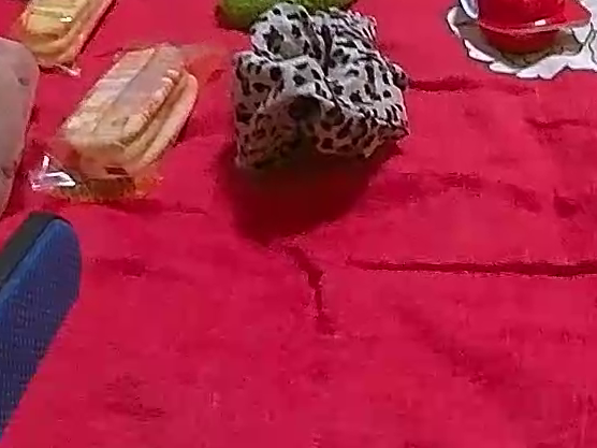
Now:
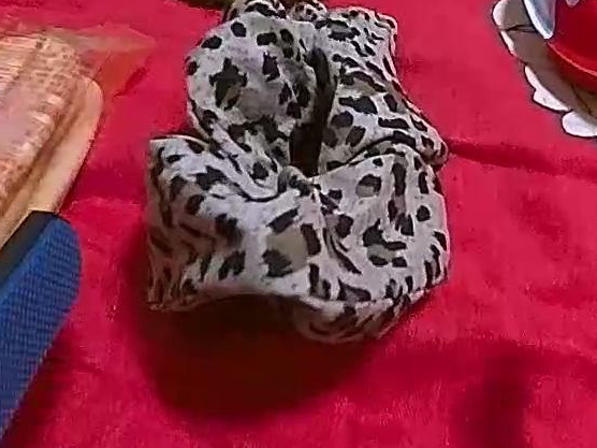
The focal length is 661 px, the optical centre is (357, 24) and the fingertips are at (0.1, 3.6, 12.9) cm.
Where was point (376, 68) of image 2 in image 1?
[357, 31]
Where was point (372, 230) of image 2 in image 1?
[355, 95]
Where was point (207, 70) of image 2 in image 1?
[261, 31]
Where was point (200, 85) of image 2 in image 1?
[258, 38]
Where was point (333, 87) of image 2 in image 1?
[332, 40]
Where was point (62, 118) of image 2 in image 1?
[176, 86]
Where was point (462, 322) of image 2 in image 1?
[424, 166]
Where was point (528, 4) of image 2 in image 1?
[464, 4]
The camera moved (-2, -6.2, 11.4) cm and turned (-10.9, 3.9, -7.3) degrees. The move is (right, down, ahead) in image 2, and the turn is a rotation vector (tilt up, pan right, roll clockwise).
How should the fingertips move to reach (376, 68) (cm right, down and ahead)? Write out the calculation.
Same point in image 1: (357, 31)
Lens distortion: small
Without the rotation = (357, 31) rotated by (10.9, -3.9, 7.3) degrees = (319, -99)
Disparity in y = -99 - 68 = -167 px
Pixels from centre = -99 - 24 = -123 px
Depth = (focal length * move down - pixels from centre * move ahead) / disparity = (661 * (-6.2) - (-123) * 11.4) / (-167) = (-4098.2 - (-1402.2)) / (-167) = -2696 / (-167) = 16.1 cm
Right of the camera = (x - centre x) * depth / focal length = (376 - 357) * 16.1 / 661 = 0.5 cm
Down from the camera = (y - centre y) * depth / focal length = (68 - 24) * 16.1 / 661 = 1.1 cm
Offset = (right, down, depth) - fingertips = (0.5, 1.1, 16.1) - (0.1, 3.6, 12.9) = (0.4, -2.5, 3.2) cm
Is that point where the fingertips would close? no
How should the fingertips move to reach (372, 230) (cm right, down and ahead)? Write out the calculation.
Same point in image 1: (355, 95)
Lens distortion: small
Without the rotation = (355, 95) rotated by (10.9, -3.9, 7.3) degrees = (309, -35)
Disparity in y = -35 - 230 = -265 px
Pixels from centre = -35 - 24 = -59 px
Depth = (focal length * move down - pixels from centre * move ahead) / disparity = (661 * (-6.2) - (-59) * 11.4) / (-265) = (-4098.2 - (-672.6)) / (-265) = -3425.6 / (-265) = 12.9 cm
Right of the camera ~ 0.3 cm
Down from the camera ~ 4.2 cm
Offset = (right, down, depth) - fingertips = (0.3, 4.2, 12.9) - (0.1, 3.6, 12.9) = (0.2, 0.6, 0.0) cm
Is that point where the fingertips would close? yes
